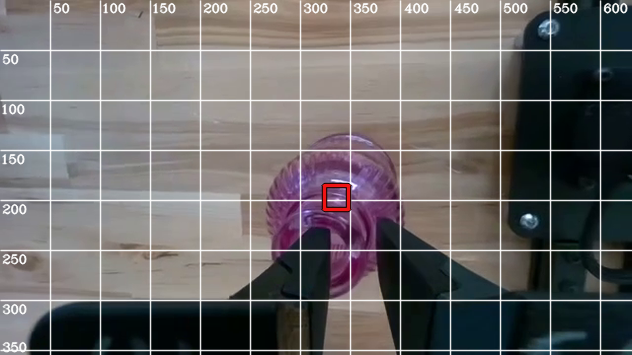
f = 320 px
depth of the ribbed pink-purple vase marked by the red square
0.114 meters
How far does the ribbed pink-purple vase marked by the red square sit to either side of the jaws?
0.006 meters to the left
